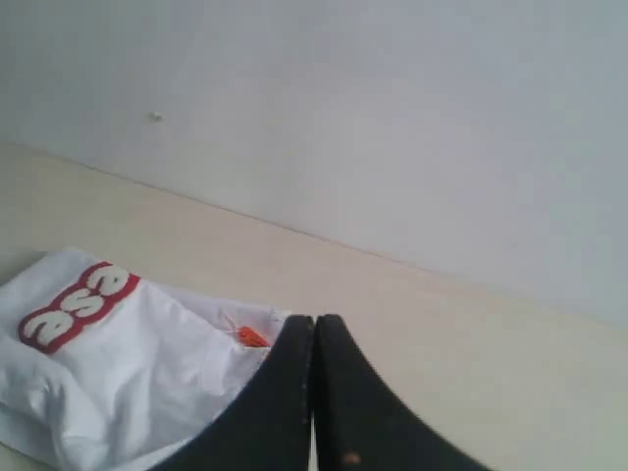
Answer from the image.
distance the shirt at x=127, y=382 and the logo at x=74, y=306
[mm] 103 mm
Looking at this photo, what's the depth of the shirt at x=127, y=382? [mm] 456 mm
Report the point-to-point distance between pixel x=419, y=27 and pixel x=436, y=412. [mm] 410 mm
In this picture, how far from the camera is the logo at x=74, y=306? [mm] 498 mm
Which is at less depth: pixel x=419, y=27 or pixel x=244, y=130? pixel x=419, y=27
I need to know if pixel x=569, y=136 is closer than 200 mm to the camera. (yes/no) no
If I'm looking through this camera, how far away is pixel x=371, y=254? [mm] 728 mm
